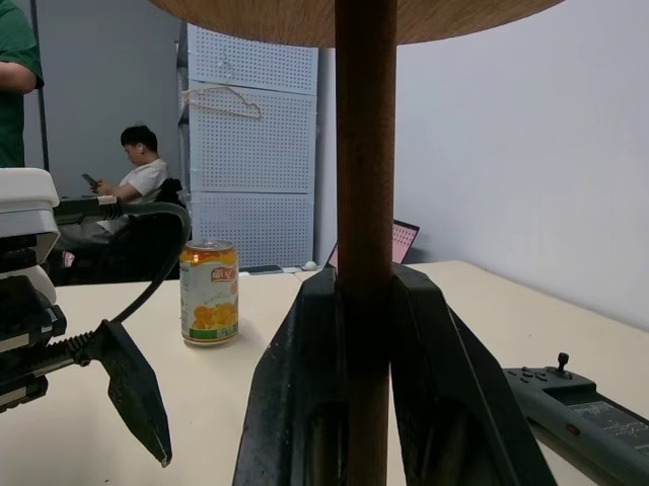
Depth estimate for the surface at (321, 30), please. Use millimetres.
123 mm

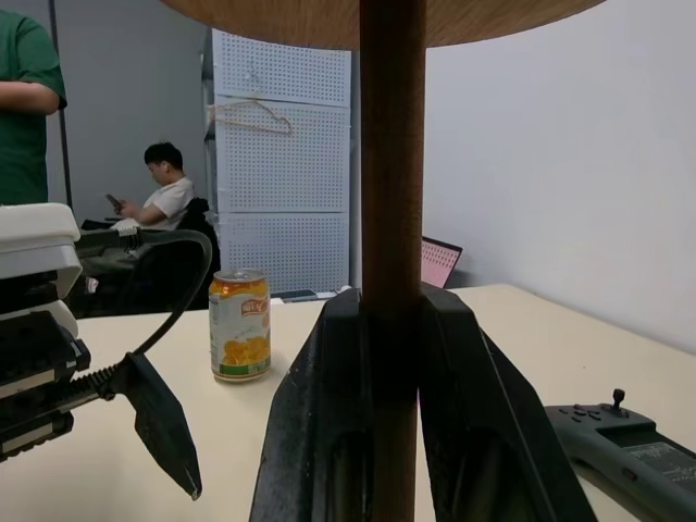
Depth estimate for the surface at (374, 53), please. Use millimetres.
78 mm

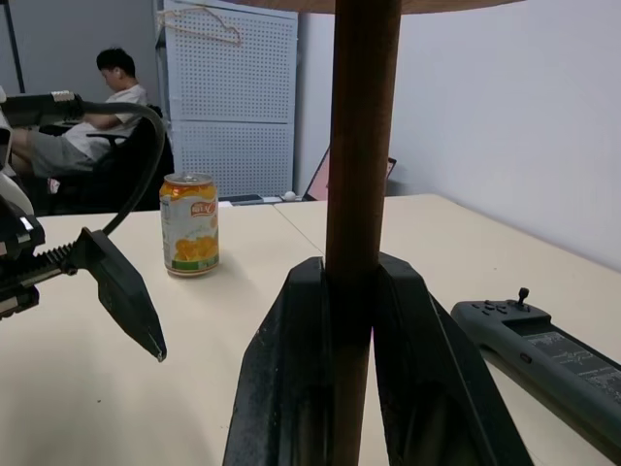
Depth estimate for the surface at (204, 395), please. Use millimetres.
277 mm

